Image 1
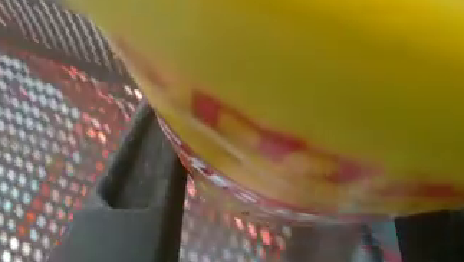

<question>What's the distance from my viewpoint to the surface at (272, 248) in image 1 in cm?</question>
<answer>35.0 cm</answer>
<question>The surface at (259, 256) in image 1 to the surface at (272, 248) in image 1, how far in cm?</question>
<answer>1.1 cm</answer>
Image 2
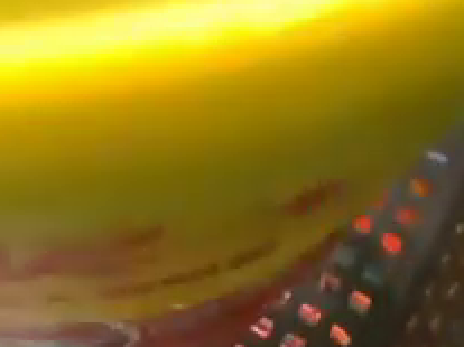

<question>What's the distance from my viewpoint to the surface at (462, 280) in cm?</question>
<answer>21.7 cm</answer>
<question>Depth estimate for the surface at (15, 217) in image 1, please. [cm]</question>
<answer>37.8 cm</answer>
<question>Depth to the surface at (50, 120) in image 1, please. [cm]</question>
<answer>40.0 cm</answer>
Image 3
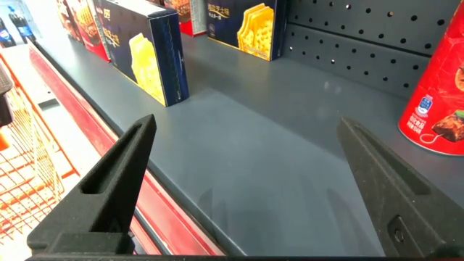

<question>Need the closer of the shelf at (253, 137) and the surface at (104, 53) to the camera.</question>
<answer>The shelf at (253, 137)</answer>
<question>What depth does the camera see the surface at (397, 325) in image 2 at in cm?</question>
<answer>23.3 cm</answer>
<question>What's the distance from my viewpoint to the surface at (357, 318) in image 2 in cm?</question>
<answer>23.5 cm</answer>
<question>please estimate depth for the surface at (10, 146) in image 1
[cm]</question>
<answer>39.7 cm</answer>
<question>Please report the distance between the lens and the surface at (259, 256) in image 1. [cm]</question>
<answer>34.9 cm</answer>
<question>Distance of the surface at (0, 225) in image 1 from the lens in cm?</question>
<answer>37.7 cm</answer>
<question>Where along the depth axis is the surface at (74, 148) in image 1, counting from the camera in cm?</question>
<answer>39.0 cm</answer>
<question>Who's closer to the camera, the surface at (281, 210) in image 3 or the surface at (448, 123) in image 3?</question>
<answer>The surface at (281, 210) in image 3</answer>
